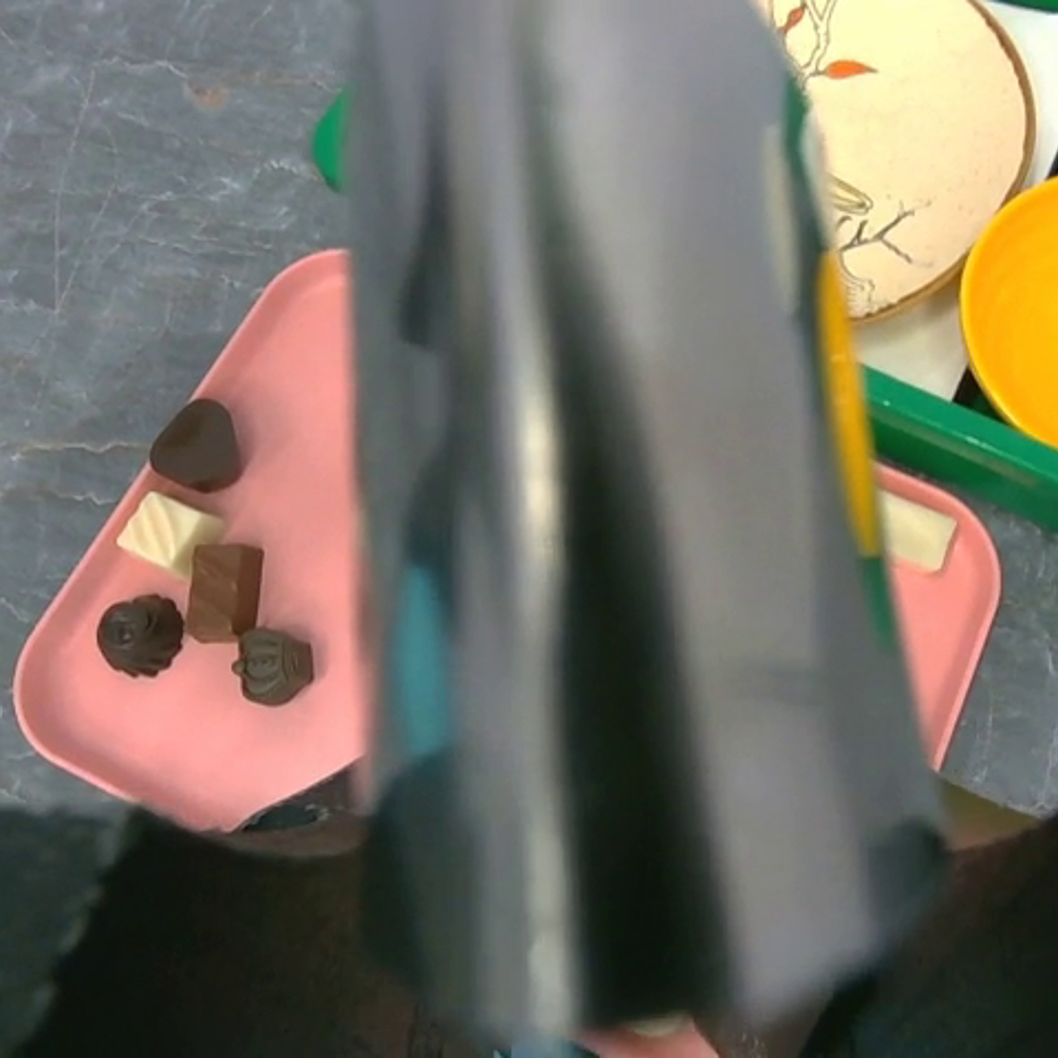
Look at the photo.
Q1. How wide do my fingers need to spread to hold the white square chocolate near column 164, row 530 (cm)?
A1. 2.6 cm

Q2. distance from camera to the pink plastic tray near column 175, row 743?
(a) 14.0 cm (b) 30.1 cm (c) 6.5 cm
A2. (b) 30.1 cm

